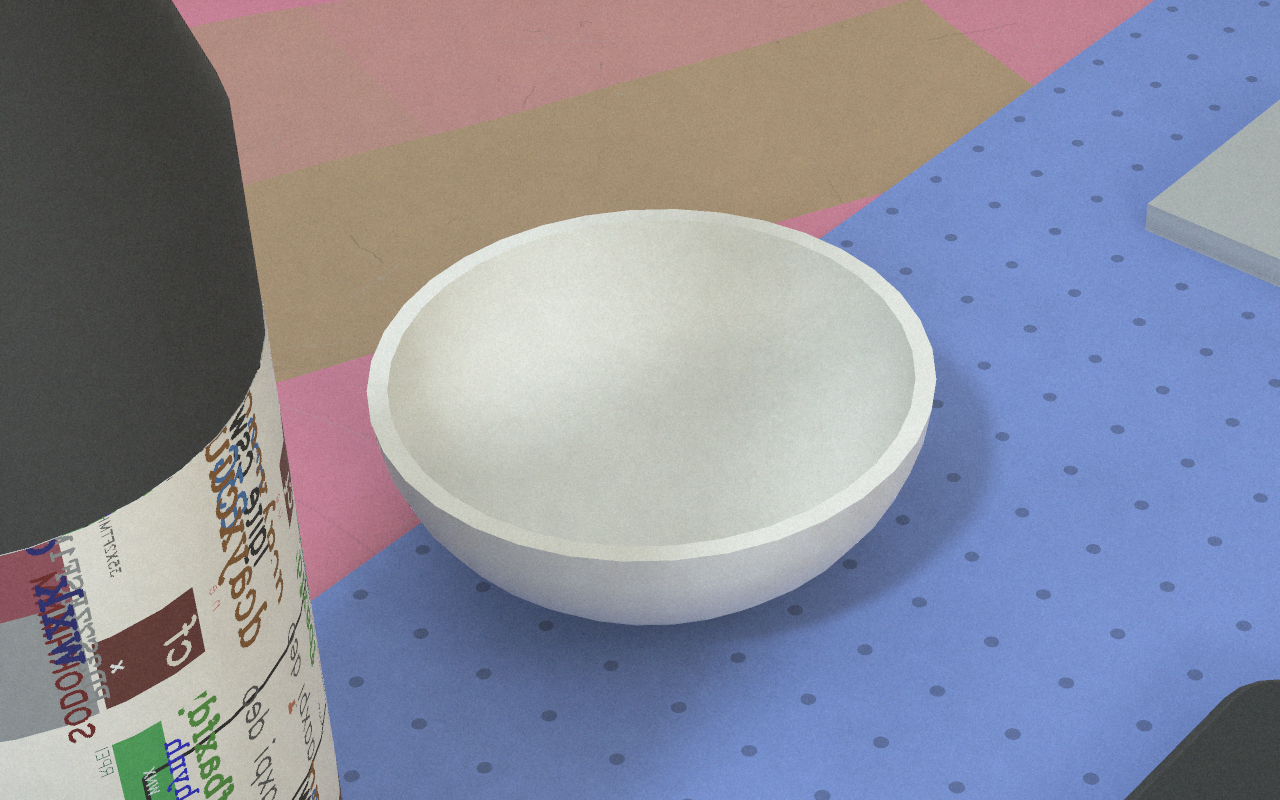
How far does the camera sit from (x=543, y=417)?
40.4 cm

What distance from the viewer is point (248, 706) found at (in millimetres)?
249

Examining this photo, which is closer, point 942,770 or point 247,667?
point 247,667

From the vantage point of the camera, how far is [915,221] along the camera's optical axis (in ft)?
1.49

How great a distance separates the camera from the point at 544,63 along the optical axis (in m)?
0.50

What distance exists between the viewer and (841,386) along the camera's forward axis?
1.296ft

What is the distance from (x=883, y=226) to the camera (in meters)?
0.45

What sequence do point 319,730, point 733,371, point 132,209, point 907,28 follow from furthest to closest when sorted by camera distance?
point 907,28 → point 733,371 → point 319,730 → point 132,209

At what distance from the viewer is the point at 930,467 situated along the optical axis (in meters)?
0.40

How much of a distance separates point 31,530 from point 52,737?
2.5 centimetres

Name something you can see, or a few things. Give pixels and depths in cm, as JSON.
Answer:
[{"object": "bowl", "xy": [652, 411], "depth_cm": 40.7}]

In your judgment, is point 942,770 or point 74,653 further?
point 942,770

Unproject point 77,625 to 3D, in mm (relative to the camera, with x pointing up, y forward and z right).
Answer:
(-20, 227, -50)

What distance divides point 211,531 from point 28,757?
0.088 feet

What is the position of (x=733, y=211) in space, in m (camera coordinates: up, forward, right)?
(0.034, 0.459, 0.017)

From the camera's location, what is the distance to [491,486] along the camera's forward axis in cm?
39.1

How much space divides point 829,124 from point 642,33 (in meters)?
0.05

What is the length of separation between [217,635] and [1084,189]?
257 millimetres
